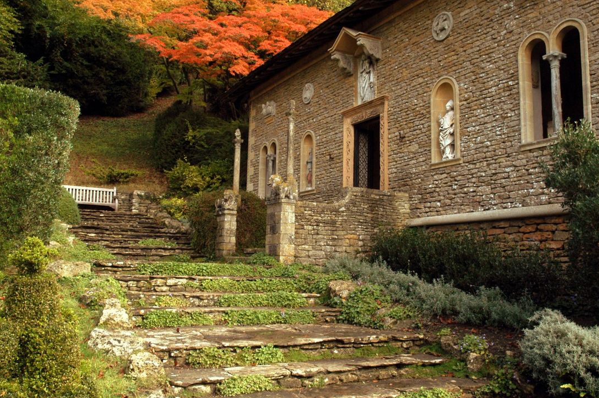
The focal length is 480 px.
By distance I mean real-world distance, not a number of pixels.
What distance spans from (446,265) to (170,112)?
18524 mm

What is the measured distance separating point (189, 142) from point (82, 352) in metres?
18.5

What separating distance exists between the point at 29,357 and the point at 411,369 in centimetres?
427

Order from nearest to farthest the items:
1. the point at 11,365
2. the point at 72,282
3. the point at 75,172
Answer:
the point at 11,365 → the point at 72,282 → the point at 75,172

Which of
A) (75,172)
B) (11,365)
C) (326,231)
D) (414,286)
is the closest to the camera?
(11,365)

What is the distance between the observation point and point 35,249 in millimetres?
3497

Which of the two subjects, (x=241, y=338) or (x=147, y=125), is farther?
(x=147, y=125)

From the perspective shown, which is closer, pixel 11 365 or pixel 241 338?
pixel 11 365

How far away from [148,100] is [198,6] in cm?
1078

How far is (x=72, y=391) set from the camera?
3.27 m

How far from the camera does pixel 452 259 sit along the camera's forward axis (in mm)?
9031

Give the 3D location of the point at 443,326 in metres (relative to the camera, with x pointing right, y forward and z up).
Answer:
(2.14, 7.24, -1.89)

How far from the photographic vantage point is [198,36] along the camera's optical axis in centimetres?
1951

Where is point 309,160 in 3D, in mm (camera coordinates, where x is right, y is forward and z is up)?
(331, 16214, 1287)

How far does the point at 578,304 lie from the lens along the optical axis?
23.2 ft

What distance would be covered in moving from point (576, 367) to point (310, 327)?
3304 mm

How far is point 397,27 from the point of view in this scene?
12869mm

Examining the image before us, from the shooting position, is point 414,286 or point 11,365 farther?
point 414,286

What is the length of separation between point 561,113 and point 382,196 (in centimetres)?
416

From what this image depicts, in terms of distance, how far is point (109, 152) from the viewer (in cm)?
2456

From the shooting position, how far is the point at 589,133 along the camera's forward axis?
6.47m

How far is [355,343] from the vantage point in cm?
629

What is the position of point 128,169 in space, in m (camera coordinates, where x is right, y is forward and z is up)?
(-8.18, 23.01, 1.42)
